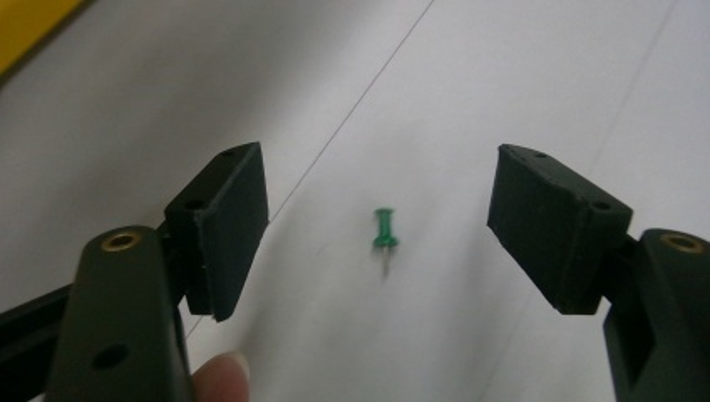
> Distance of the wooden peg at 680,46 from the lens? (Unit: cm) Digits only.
not in frame
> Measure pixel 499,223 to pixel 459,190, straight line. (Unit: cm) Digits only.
3.0
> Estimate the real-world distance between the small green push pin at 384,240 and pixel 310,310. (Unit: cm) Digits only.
3.4
